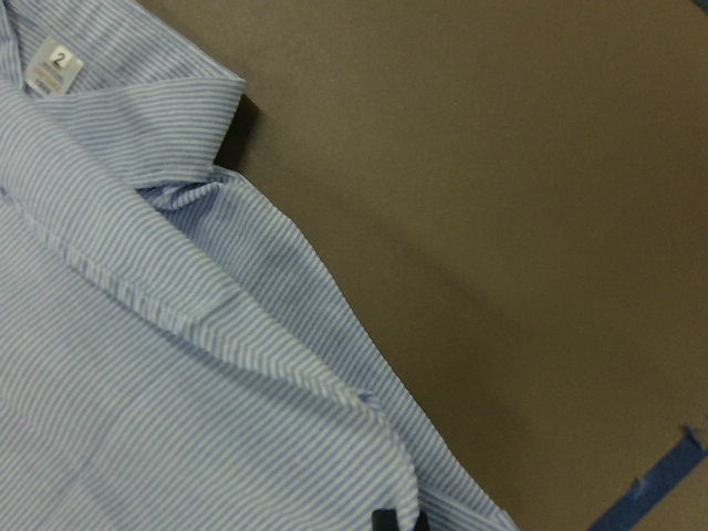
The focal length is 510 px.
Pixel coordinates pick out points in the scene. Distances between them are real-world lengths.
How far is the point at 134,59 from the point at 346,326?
5.95 inches

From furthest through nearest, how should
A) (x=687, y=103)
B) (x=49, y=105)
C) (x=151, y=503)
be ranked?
(x=49, y=105)
(x=687, y=103)
(x=151, y=503)

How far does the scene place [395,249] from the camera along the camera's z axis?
210mm

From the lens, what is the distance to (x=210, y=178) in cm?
21.6

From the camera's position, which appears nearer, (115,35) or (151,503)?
(151,503)

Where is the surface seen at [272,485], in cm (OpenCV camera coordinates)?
(-2.7, 7.2, 16.6)

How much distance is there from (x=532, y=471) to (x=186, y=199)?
172mm

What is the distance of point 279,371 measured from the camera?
0.544 ft

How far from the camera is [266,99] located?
22.5 cm

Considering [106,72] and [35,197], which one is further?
[106,72]

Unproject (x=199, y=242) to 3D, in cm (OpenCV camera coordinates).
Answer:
(-6.6, -0.9, 21.6)

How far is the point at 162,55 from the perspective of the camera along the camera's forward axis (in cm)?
22.6

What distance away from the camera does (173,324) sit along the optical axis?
177 millimetres

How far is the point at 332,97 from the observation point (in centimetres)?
22.1

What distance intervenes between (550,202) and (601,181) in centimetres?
2.2

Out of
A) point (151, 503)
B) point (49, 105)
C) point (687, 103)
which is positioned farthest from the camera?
point (49, 105)

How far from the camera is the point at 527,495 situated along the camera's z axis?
193 millimetres

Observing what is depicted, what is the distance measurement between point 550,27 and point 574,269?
10.3cm

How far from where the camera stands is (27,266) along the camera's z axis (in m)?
0.207

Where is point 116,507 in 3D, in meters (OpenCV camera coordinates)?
(-0.086, 0.087, 0.183)

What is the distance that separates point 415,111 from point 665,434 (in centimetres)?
15.9

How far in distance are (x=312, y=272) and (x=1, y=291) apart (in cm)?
12.6

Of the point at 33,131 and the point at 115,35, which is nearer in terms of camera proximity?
the point at 33,131
